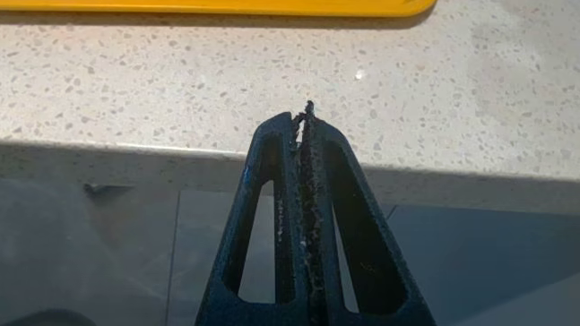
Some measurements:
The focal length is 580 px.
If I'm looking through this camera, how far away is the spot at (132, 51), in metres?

approximately 0.290 metres

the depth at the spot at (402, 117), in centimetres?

approximately 29.6 centimetres

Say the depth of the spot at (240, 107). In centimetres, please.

approximately 28.4 centimetres

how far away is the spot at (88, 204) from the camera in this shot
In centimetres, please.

approximately 115.0 centimetres

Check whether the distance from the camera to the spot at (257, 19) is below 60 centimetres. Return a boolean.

true

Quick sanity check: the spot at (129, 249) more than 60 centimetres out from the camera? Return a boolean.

true

